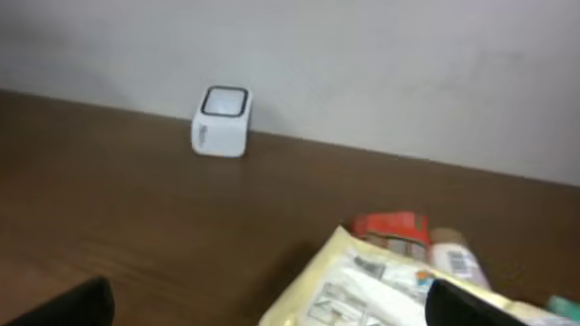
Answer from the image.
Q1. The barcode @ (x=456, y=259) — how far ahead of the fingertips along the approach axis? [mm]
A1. 162

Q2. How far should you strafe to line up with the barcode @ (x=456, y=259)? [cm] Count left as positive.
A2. -17.0

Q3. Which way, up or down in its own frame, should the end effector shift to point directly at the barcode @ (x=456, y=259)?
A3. down

